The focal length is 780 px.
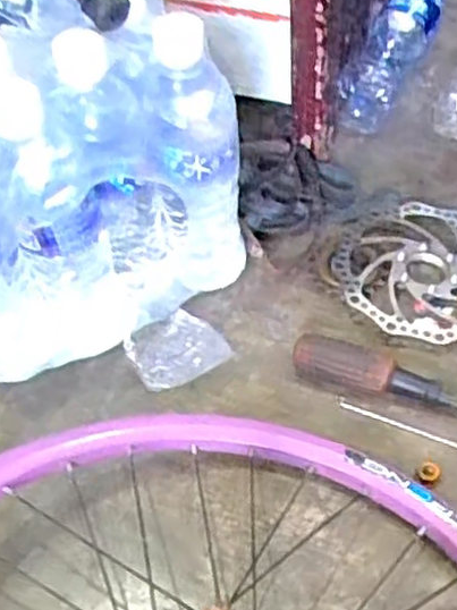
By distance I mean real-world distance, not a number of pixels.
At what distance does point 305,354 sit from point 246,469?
0.10 metres

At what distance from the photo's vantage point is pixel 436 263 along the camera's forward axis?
2.183 feet

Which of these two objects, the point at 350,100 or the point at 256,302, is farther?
the point at 350,100

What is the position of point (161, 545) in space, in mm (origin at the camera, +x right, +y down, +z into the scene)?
(-46, 166, 523)

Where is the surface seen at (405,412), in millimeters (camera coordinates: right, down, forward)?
(131, 79, 568)

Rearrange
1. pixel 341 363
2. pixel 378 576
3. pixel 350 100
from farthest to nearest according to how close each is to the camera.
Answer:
1. pixel 350 100
2. pixel 341 363
3. pixel 378 576

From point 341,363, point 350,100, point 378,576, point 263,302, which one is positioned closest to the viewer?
point 378,576

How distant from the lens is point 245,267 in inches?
26.61

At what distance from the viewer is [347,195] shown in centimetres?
73.1

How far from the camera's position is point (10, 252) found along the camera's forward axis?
0.53 m

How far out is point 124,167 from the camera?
1.789 ft

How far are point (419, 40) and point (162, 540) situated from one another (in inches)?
23.18

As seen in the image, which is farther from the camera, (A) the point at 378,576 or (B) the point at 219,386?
(B) the point at 219,386

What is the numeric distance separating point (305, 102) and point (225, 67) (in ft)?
0.42

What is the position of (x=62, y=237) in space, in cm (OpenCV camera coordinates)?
(-11.1, -4.4, 53.6)

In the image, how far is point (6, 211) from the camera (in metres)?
0.52

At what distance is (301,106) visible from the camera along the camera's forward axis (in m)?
0.72

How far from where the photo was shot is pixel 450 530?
481mm

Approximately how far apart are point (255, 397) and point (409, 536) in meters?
0.16

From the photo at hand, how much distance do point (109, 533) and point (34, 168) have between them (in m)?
0.25

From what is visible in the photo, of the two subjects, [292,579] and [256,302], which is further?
[256,302]

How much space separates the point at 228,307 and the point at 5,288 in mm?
190

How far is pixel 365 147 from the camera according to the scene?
779mm
